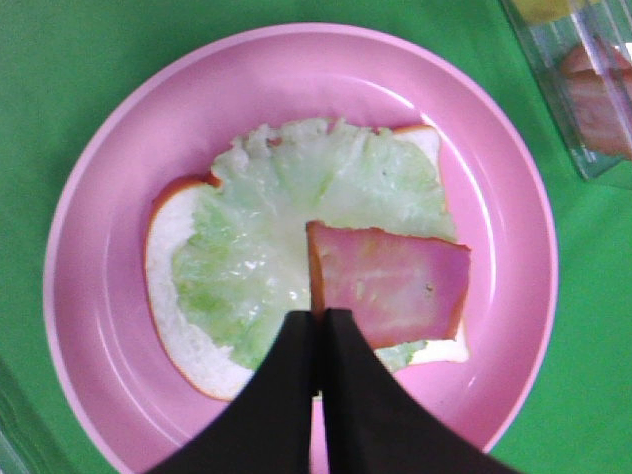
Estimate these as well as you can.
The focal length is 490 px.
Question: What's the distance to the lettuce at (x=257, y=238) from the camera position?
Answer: Approximately 19.3 cm

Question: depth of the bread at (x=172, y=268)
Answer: Approximately 19.0 cm

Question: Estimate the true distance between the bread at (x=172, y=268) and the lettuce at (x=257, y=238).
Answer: Approximately 3.4 cm

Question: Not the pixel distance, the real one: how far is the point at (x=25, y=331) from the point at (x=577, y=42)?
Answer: Approximately 26.8 cm

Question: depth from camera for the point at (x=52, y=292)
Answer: Approximately 17.4 cm

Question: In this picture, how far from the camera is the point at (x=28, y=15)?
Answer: Approximately 19.0 cm

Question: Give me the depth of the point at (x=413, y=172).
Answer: Approximately 20.5 cm

